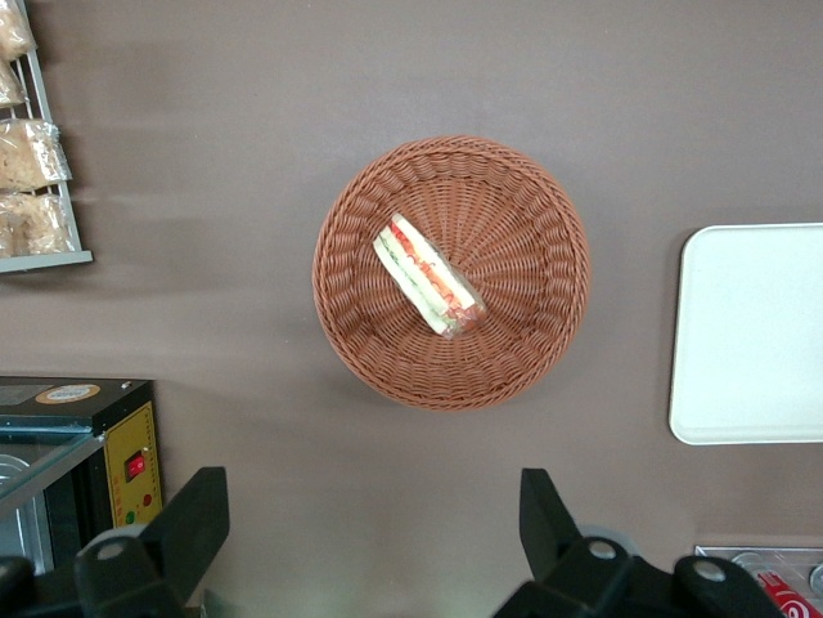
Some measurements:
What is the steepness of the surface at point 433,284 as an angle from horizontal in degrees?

39

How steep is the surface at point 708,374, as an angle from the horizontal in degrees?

0

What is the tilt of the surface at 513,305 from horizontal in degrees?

2

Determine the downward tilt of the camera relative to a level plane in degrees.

79

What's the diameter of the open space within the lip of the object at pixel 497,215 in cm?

27.5

